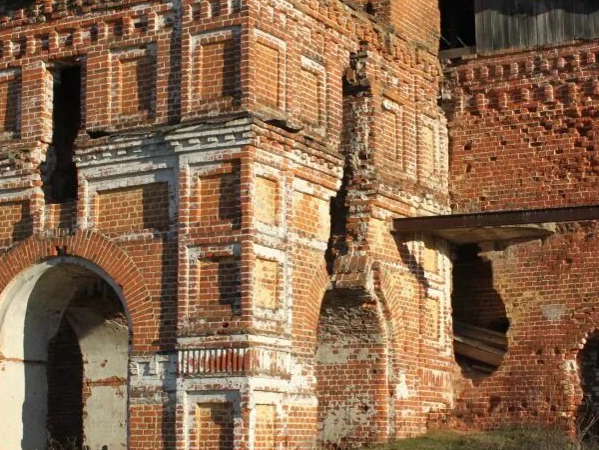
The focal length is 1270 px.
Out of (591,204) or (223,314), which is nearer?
(223,314)

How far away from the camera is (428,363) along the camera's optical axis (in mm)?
16113

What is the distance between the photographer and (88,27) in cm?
1487

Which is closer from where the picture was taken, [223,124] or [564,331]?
[223,124]

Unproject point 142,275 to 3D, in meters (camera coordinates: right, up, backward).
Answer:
(-1.70, -0.55, -13.94)

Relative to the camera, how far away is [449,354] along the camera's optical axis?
54.5 feet

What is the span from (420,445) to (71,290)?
4577mm

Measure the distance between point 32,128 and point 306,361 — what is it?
13.8 ft

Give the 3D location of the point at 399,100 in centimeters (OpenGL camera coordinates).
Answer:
(129, 160, -1636)

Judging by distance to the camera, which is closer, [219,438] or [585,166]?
[219,438]

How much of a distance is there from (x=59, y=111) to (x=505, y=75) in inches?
232

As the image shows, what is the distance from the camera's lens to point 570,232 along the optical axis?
53.4 feet

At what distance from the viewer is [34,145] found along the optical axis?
49.1 ft

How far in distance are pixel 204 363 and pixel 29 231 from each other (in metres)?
2.93

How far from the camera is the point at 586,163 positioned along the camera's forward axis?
16392 millimetres

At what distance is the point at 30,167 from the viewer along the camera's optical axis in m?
14.9

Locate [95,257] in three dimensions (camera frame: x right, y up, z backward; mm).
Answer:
(-2263, -362, -14286)

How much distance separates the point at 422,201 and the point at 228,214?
3.81m

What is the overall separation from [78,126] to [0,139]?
3.79ft

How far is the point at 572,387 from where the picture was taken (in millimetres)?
15889

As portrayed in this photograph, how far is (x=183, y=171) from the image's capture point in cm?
1378
